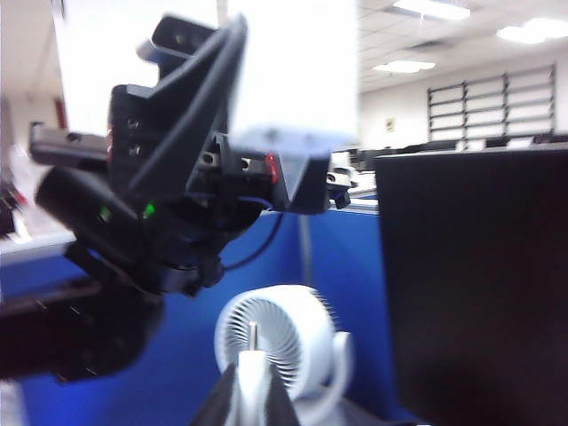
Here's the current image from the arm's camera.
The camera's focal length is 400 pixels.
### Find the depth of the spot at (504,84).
Along the camera's viewing axis, the spot at (504,84) is 471.8 cm out.

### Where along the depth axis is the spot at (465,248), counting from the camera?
Seen from the camera, the spot at (465,248) lies at a depth of 44.4 cm.

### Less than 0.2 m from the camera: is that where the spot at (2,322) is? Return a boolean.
False

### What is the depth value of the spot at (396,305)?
Along the camera's viewing axis, the spot at (396,305) is 54.8 cm out.

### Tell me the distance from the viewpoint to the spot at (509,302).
The distance between the lens and the spot at (509,302) is 41.6 cm.

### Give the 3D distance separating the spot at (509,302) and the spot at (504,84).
Going straight from the spot at (509,302) to the spot at (504,84) covers 511.4 cm.

